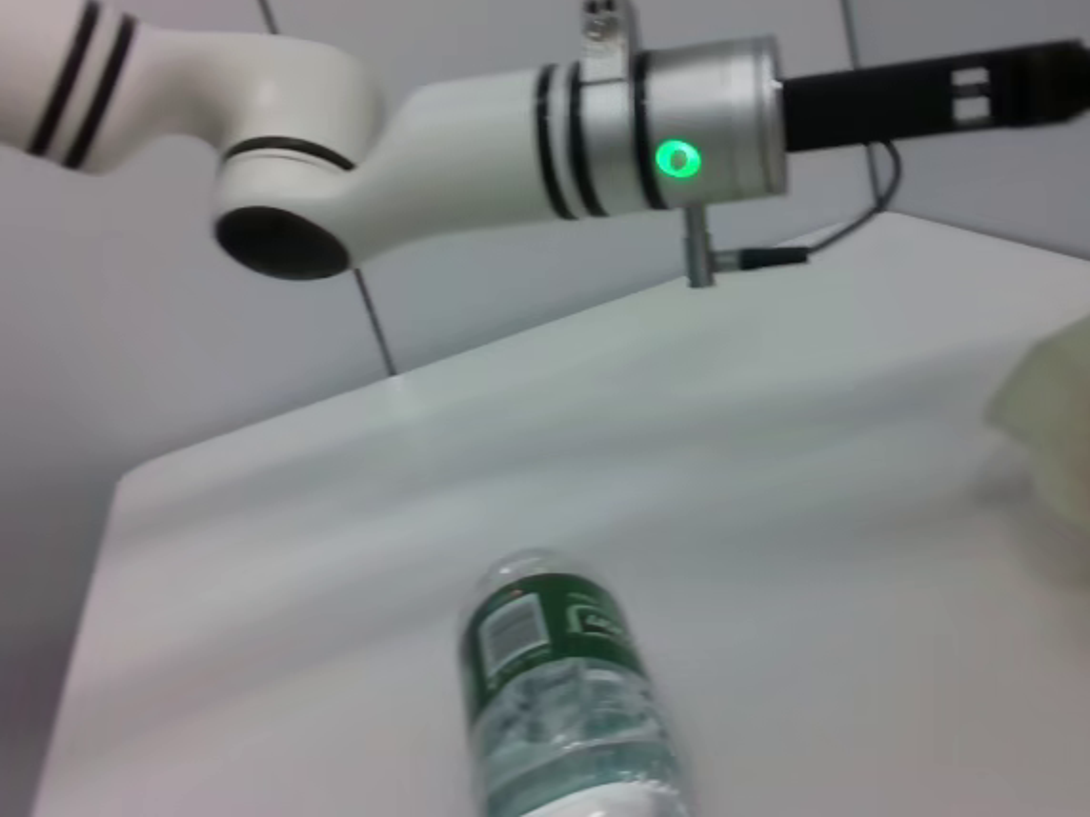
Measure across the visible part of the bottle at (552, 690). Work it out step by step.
Real span ≈ 5.7 cm
Edge pixels: (465, 700), (649, 679)
Span in pixels = √((649 - 465)² + (700 - 679)²) = 185 px
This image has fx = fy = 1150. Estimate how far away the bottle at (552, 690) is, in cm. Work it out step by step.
Distance = focal length × real span / span in pixels = 1150 × 5.7 / 185 = 35.4 cm
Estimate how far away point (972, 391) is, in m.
0.580
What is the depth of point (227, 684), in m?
0.498
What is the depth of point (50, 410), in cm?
79.2
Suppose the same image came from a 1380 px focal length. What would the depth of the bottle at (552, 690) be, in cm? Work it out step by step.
Distance = focal length × real span / span in pixels = 1380 × 5.7 / 185 = 42.5 cm
